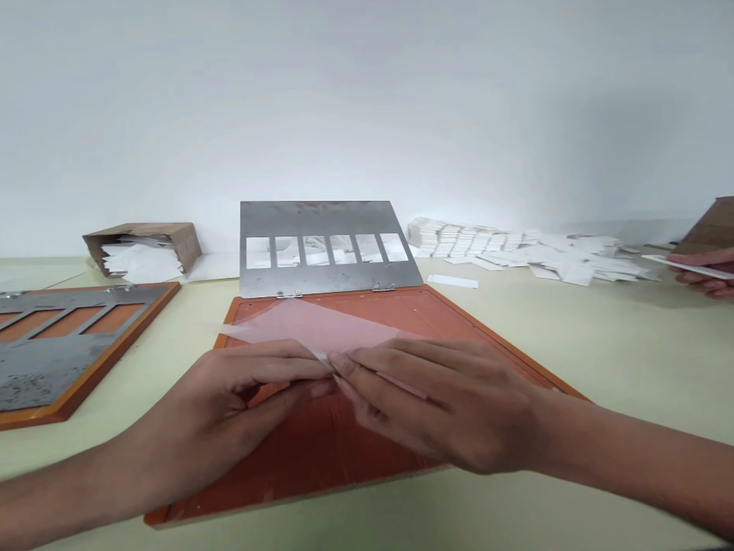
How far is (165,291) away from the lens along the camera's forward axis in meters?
0.336

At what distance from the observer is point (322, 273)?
0.377m

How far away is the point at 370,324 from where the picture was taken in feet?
0.974

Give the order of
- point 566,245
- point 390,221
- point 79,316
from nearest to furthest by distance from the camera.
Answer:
1. point 79,316
2. point 390,221
3. point 566,245

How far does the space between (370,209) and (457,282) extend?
0.242 meters

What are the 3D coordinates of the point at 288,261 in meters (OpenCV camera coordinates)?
(-0.162, -0.038, 0.485)

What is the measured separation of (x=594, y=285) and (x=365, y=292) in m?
0.425

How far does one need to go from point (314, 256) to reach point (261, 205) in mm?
158

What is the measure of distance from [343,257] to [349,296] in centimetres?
13.3

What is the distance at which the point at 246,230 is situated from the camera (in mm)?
384

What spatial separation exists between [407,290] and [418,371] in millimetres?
276

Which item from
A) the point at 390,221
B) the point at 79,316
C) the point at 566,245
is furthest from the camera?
the point at 566,245

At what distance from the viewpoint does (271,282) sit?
349 millimetres

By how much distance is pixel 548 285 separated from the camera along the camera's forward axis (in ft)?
1.584

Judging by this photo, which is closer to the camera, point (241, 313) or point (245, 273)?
point (241, 313)

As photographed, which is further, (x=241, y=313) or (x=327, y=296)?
(x=327, y=296)

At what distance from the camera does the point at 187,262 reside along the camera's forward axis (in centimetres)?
46.1

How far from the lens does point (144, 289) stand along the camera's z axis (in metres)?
0.339

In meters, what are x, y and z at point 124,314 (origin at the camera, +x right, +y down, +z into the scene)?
(-0.311, 0.066, 0.277)

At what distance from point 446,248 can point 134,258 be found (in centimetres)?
64.8

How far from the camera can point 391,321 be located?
30.7 cm

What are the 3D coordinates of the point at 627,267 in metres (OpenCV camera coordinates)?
(0.512, -0.020, 0.560)
